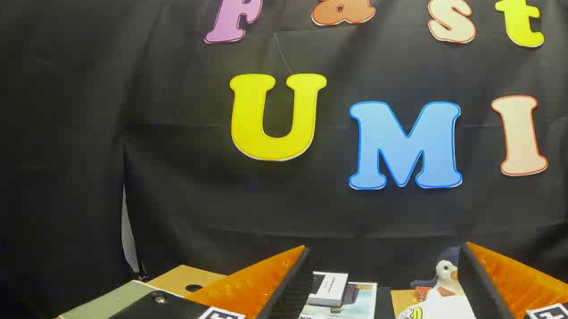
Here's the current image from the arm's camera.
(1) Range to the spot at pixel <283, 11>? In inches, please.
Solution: about 39.5 inches
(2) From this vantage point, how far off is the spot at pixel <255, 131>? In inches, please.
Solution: about 38.3 inches
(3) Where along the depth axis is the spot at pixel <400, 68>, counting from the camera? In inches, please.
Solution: about 33.7 inches
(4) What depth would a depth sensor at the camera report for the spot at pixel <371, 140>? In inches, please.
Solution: about 33.9 inches
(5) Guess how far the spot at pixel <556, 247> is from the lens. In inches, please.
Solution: about 22.8 inches
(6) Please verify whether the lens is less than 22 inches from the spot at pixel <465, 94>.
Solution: no
